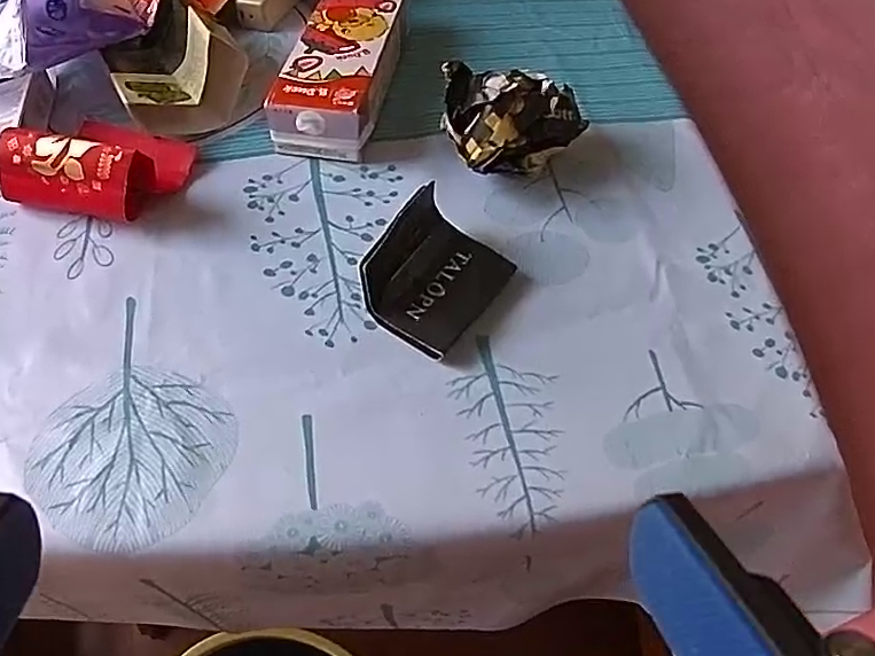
Q: Check whether the black card located at (426, 276) measures more than 10 cm from side to side.
A: no
